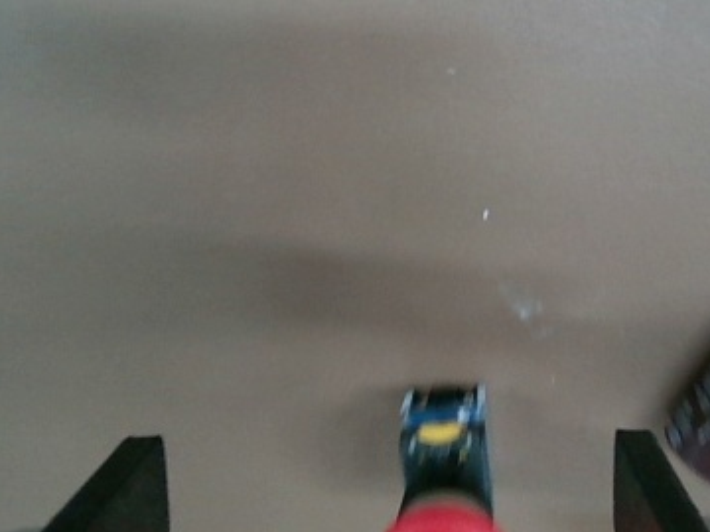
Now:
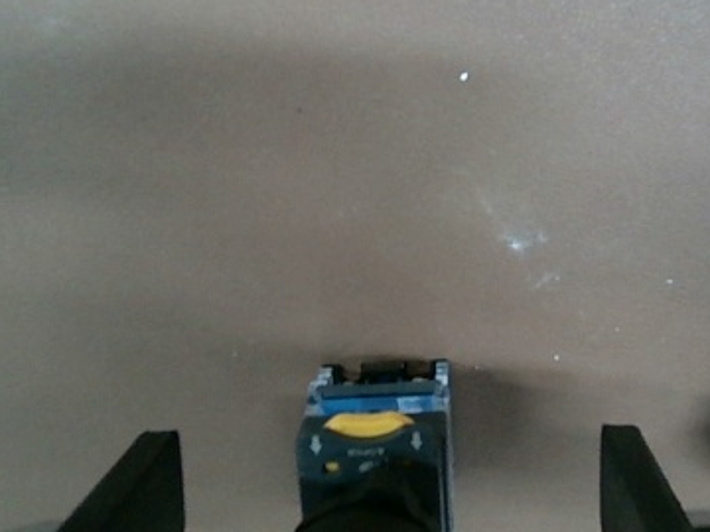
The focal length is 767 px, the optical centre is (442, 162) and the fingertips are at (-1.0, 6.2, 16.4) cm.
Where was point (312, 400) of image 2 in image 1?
[404, 416]
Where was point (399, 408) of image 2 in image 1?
[457, 420]
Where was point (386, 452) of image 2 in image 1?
[452, 448]
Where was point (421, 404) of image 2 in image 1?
[470, 416]
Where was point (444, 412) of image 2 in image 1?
[484, 422]
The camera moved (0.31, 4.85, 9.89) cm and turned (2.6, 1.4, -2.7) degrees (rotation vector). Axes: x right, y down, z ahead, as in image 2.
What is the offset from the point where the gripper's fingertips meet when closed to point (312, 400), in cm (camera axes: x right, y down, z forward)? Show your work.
In image 1: (404, 416)
Lens distortion: small
Without the rotation = (404, 416) rotated by (-2.6, -1.4, 2.7) degrees = (371, 453)
Shift in x = 371 − 312 = 59 px
Pixels from centre = 371 − 442 = -71 px
Depth = (focal length × move right − pixels from centre × move ahead) / shift = (767 × 0.31 − (-71) × 9.89) / 59 = (237.77 − (-702.19)) / 59 = 939.96 / 59 = 15.9 cm
Right of the camera = (x − centre x) × depth / focal length = (312 − 442) × 15.9 / 767 = -2.7 cm
Down from the camera = (y − centre y) × depth / focal length = (400 − 162) × 15.9 / 767 = 4.9 cm
Offset = (right, down, depth) − fingertips = (-2.7, 4.9, 15.9) − (-1.0, 6.2, 16.4) = (-1.7, -1.3, -0.5) cm
Between the fingers? maybe
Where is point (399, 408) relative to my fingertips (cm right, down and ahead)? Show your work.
In image 1: (457, 420)
Lens distortion: small
Without the rotation = (457, 420) rotated by (-2.6, -1.4, 2.7) degrees = (425, 459)
Shift in y = 459 − 408 = 51 px
Pixels from centre = 459 − 162 = 297 px
Depth = (focal length × move down − pixels from centre × move ahead) / shift = (767 × 4.85 − 297 × 9.89) / 51 = (3719.95 − 2937.33) / 51 = 782.62 / 51 = 15.3 cm
Right of the camera = (x − centre x) × depth / focal length = (399 − 442) × 15.3 / 767 = -0.9 cm
Down from the camera = (y − centre y) × depth / focal length = (408 − 162) × 15.3 / 767 = 4.9 cm
Offset = (right, down, depth) − fingertips = (-0.9, 4.9, 15.3) − (-1.0, 6.2, 16.4) = (0.1, -1.3, -1.1) cm
Between the fingers? maybe
